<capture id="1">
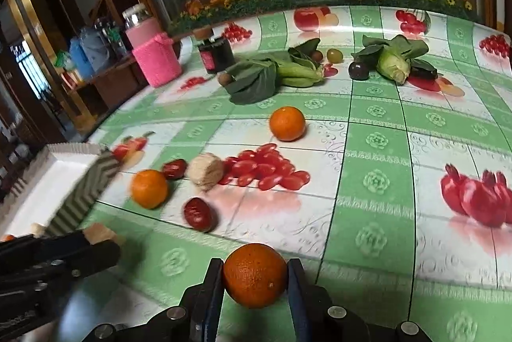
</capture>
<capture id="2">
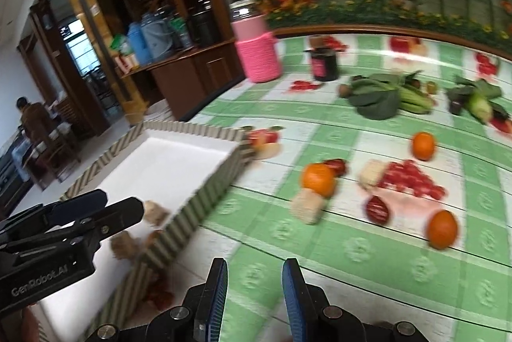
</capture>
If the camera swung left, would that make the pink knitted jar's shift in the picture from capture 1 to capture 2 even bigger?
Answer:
yes
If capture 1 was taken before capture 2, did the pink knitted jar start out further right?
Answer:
no
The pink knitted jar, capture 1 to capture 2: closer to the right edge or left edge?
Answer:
right edge
